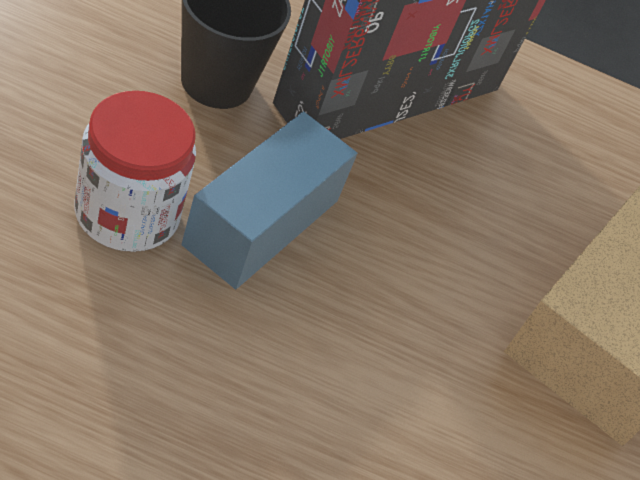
The jar at x=134, y=170 has a depth from the camera of 74 cm.
The additional distance from the camera to the surface at x=477, y=66, beyond the block at x=267, y=199, is 17 cm.
Depth-wise, of the surface at x=552, y=71 and the surface at x=318, y=133, the nearer is the surface at x=318, y=133.
The distance from the camera to the surface at x=172, y=170 is 75 cm.
The 3D distance between the jar at x=134, y=170 and the cup at x=224, y=57 comes to 16 cm.
